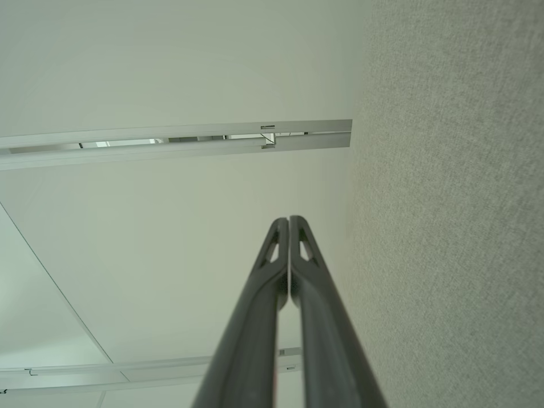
When you look at this photo, can you tell me which of the two, the point at 192,278 or the point at 520,193, is positioned farther away from the camera that took it?
1: the point at 520,193 2: the point at 192,278
Answer: 2
I need to know which is nearer the camera, the point at 68,227 or the point at 31,318.
1: the point at 31,318 2: the point at 68,227
Answer: 2
distance from camera to the point at 84,184?
1: 39.1 cm 2: 156.7 cm 3: 78.2 cm 4: 313.6 cm
Answer: 3
camera to the point at 402,118 distance pls
1: 34.7 cm 2: 24.6 cm
Answer: 2
Is the point at 61,304 out past 80 cm from the camera?
1: No 2: Yes
Answer: 2
how far the point at 520,193 from the point at 31,318
1: 146.3 cm 2: 91.0 cm 3: 235.2 cm 4: 56.6 cm
Answer: 1
dist the point at 192,278 to the point at 84,184?
1: 94.7 cm 2: 45.2 cm
Answer: 2
